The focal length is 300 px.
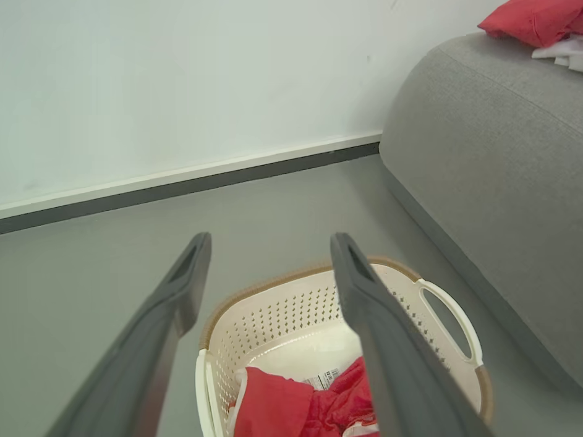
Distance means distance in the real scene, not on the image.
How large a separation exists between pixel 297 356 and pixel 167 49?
53.5cm

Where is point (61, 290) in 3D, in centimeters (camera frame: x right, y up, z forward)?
(-41.4, -13.0, 49.8)

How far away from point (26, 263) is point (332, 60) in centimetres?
71.0

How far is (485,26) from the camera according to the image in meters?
0.45

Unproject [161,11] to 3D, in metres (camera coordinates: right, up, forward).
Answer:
(-0.192, 0.309, 0.435)

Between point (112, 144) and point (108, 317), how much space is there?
31.3cm

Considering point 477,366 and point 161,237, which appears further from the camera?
point 161,237

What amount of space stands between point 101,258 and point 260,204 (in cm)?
34.4

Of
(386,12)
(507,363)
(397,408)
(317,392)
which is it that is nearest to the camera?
(397,408)

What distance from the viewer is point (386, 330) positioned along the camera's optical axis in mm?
81

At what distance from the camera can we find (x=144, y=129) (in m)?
0.54

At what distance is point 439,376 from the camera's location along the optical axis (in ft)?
0.22

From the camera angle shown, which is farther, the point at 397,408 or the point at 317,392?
the point at 317,392

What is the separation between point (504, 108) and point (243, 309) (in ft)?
1.42

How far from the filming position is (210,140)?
0.61m

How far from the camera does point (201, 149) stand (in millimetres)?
621

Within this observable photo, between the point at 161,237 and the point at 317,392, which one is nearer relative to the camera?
the point at 317,392

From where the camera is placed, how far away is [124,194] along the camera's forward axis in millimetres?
611

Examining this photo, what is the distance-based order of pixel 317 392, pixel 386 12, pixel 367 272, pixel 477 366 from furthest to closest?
pixel 386 12 > pixel 317 392 > pixel 477 366 > pixel 367 272

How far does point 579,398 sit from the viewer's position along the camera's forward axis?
40.7cm

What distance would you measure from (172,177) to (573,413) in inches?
31.53

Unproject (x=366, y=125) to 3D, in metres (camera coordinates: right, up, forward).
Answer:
(0.181, 0.226, 0.753)

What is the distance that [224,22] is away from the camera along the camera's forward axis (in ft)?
1.57
